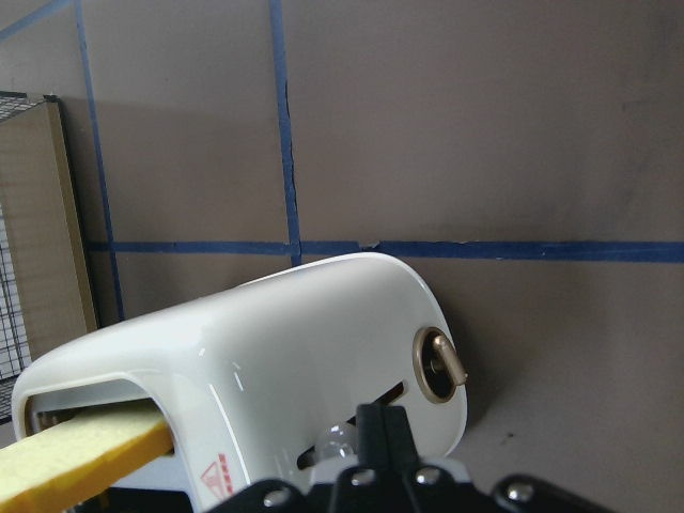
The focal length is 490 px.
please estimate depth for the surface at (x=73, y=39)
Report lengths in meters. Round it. 0.47
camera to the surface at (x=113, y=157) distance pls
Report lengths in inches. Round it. 18
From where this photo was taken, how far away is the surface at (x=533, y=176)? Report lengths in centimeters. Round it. 26
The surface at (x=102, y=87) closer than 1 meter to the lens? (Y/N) Y
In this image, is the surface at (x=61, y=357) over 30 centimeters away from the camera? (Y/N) N
